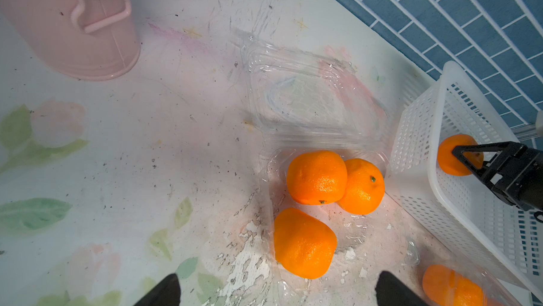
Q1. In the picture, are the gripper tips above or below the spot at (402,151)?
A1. below

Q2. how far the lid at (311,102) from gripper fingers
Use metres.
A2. 0.283 metres

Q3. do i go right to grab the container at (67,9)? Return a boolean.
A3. false

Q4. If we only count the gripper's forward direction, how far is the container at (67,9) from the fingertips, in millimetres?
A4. 111 millimetres

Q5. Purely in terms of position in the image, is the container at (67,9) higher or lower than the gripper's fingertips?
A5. higher

